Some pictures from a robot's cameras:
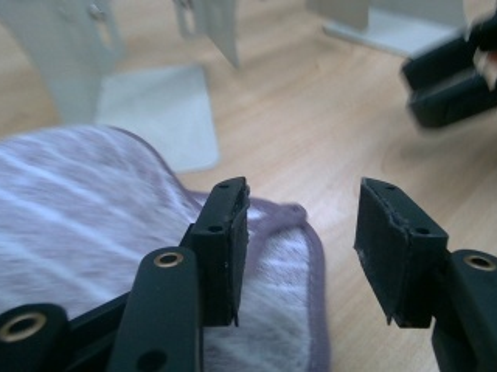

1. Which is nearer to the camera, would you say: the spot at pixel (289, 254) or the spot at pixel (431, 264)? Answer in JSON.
{"result": "spot at pixel (431, 264)"}
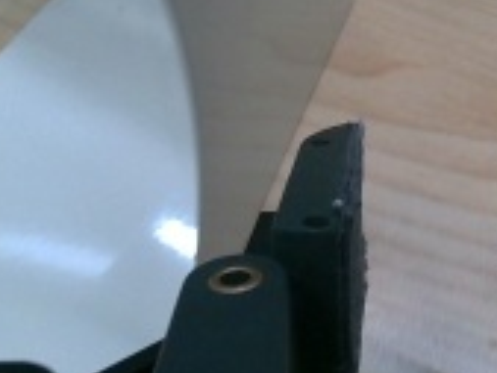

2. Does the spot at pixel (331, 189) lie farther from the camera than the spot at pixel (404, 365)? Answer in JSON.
{"result": false}
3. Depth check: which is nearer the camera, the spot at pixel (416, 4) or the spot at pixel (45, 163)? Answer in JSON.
{"result": "spot at pixel (45, 163)"}
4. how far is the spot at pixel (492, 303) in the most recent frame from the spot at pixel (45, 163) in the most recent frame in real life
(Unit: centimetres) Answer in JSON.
{"result_cm": 11.0}
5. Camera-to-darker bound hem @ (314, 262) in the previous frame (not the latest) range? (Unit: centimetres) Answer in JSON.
{"result_cm": 16.6}
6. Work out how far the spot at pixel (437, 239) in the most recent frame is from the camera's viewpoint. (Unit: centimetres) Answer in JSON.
{"result_cm": 14.1}
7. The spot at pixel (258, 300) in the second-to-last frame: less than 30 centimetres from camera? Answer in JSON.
{"result": true}
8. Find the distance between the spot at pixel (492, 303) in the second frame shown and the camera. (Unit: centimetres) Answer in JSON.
{"result_cm": 13.0}
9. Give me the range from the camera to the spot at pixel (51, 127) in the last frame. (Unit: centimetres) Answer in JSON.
{"result_cm": 17.4}
